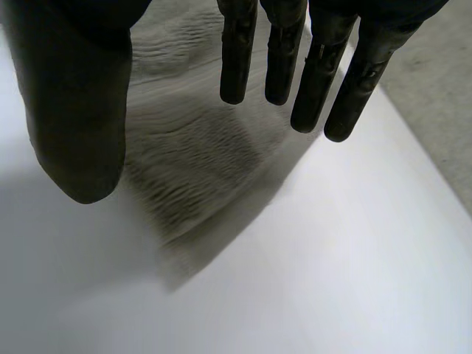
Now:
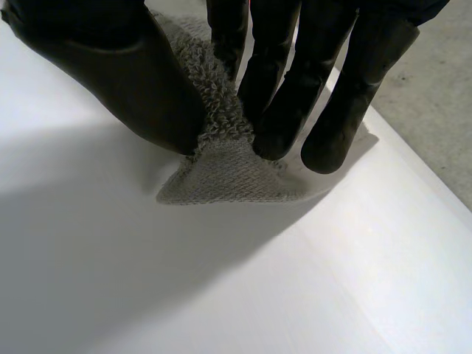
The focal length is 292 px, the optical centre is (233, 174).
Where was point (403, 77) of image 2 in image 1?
[418, 61]
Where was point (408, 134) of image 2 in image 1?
[414, 122]
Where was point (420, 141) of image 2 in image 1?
[425, 131]
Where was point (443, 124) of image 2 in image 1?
[452, 115]
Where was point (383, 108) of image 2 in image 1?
[392, 93]
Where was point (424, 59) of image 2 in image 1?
[444, 42]
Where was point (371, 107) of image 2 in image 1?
[380, 90]
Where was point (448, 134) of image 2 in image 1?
[456, 126]
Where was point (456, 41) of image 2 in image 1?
out of view
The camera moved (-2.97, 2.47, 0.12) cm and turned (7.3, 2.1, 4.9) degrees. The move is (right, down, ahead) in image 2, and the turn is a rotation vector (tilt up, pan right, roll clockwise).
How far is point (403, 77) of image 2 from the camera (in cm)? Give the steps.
In image 1: (418, 61)
Lens distortion: small
Corrected for the turn = (418, 61) rotated by (-7.3, -2.1, -4.9) degrees = (388, 90)
Parallax in x = 388 - 403 = -15 px
Pixels from centre = 388 - 233 = 155 px
Depth = (focal length × move right - pixels from centre × move ahead) / parallax = (292 × (-2.97) - 155 × 0.12) / (-15) = (-867.24 - 18.6) / (-15) = -885.84 / (-15) = 59.1 cm
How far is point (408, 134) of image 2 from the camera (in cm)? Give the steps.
In image 1: (414, 122)
Lens distortion: small
Corrected for the turn = (414, 122) rotated by (-7.3, -2.1, -4.9) degrees = (393, 146)
Parallax in x = 393 - 408 = -15 px
Pixels from centre = 393 - 233 = 160 px
Depth = (focal length × move right - pixels from centre × move ahead) / parallax = (292 × (-2.97) - 160 × 0.12) / (-15) = (-867.24 - 19.2) / (-15) = -886.44 / (-15) = 59.1 cm
